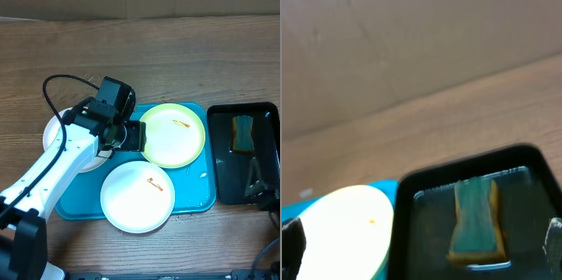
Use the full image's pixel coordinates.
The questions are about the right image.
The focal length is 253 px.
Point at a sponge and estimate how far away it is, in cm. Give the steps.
Pixel: (475, 222)
Endpoints: (468, 179), (477, 264)
Size in the image = √((477 − 468)² + (264 − 179)²) = 85 px
Real size ≈ 9.4 cm
Distance = focal length × real size ÷ size in the image = 253 × 9.4 ÷ 85 = 28.0 cm
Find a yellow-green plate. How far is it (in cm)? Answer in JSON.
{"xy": [345, 226], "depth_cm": 36.8}
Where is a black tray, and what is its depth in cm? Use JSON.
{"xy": [412, 195], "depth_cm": 35.4}
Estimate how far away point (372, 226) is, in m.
0.350
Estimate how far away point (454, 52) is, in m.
0.574
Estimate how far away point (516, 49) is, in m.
0.566
